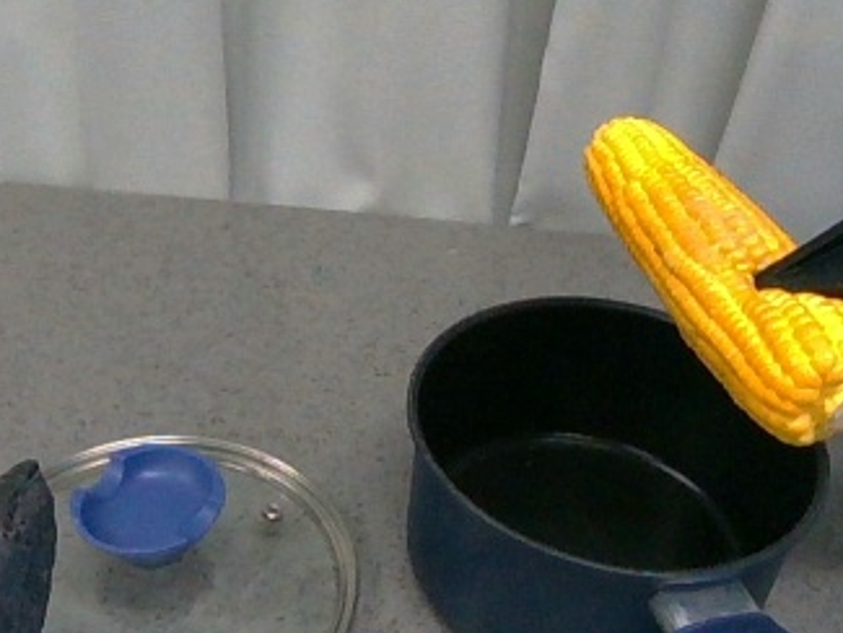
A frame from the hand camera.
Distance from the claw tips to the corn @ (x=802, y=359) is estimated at 23.9 centimetres.
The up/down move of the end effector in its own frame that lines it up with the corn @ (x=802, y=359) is 10.1 centimetres down.
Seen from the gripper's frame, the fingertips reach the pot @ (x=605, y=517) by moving 9.5 centimetres right, 26.0 centimetres down and 29.4 centimetres forward.
